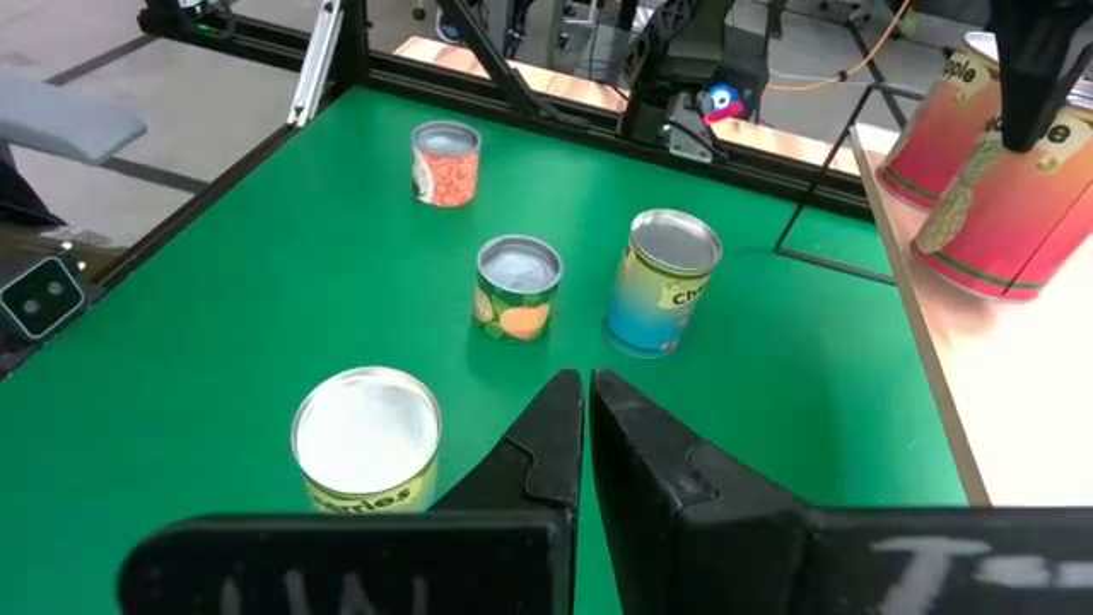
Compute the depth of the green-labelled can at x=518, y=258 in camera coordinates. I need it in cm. I'd say 42.7 cm.
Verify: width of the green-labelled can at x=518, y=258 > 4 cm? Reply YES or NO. YES
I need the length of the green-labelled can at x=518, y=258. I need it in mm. Around 81 mm long.
